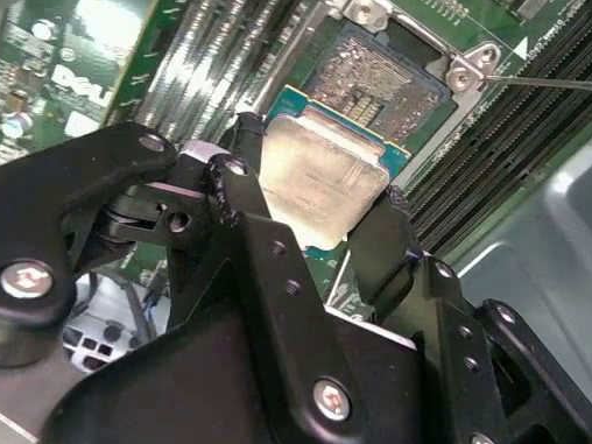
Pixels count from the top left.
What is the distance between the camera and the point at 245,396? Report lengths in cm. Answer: 6.5 cm
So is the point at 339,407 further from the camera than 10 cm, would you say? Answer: No
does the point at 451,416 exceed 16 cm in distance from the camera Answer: No
